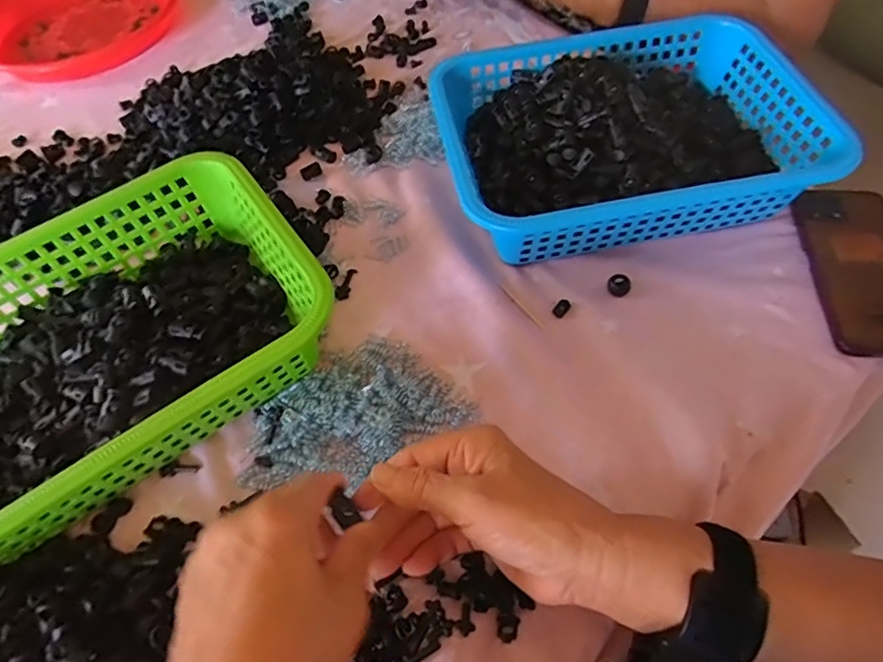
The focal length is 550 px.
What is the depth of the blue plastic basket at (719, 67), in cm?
47.8
